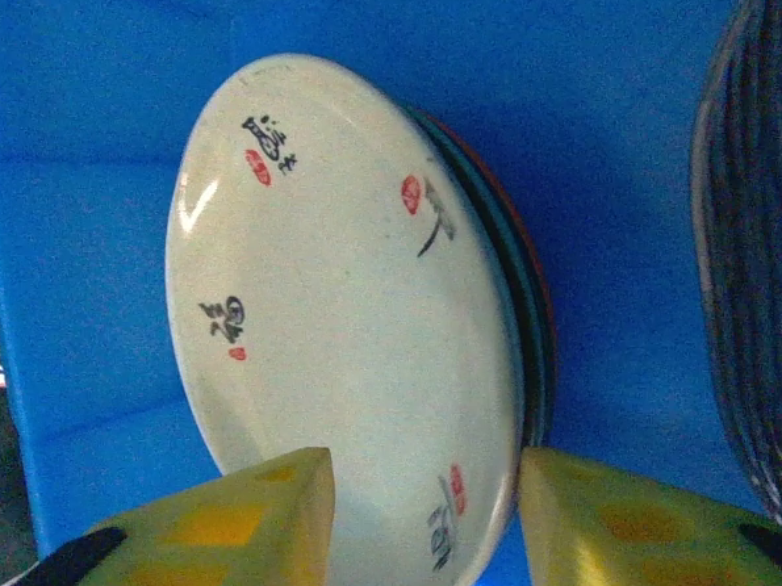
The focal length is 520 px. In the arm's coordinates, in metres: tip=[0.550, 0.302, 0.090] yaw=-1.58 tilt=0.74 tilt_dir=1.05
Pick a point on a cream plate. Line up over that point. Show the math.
Cream plate: at (338, 304)
Going straight down, the gripper lands at: (488, 434)
Offset right in the picture ≈ -0.059 m
Offset up in the picture ≈ 0.021 m
Picture right, in the arm's axes = (cos(yaw), sin(yaw)) = (cos(-1.58), sin(-1.58)) = (-0.009, -1.000)
Picture up, in the arm's axes = (-sin(yaw), cos(yaw)) = (1.000, -0.009)
Move = offset right × picture right + offset up × picture up = -0.059 × (-0.009, -1.000) + 0.021 × (1.000, -0.009) = (0.022, 0.059) m
New position = tip + move = (0.550, 0.302) + (0.022, 0.059) = (0.572, 0.361) m
Distance to move = √(0.022² + 0.059²) = 0.063 m
Lined up before moving (within 0.02 m)? 0.063 ≥ 0.02, so no
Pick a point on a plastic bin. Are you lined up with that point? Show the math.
Plastic bin: at (101, 93)
Going straight down, the gripper lands at: (488, 434)
Offset right in the picture ≈ -0.148 m
Offset up in the picture ≈ 0.092 m
Picture right, in the arm's axes = (cos(yaw), sin(yaw)) = (cos(-1.58), sin(-1.58)) = (-0.009, -1.000)
Picture up, in the arm's axes = (-sin(yaw), cos(yaw)) = (1.000, -0.009)
Move = offset right × picture right + offset up × picture up = -0.148 × (-0.009, -1.000) + 0.092 × (1.000, -0.009) = (0.093, 0.147) m
New position = tip + move = (0.550, 0.302) + (0.093, 0.147) = (0.643, 0.449) m
Distance to move = √(0.093² + 0.147²) = 0.174 m
Lined up (within 0.02 m)? 0.174 ≥ 0.02, so no
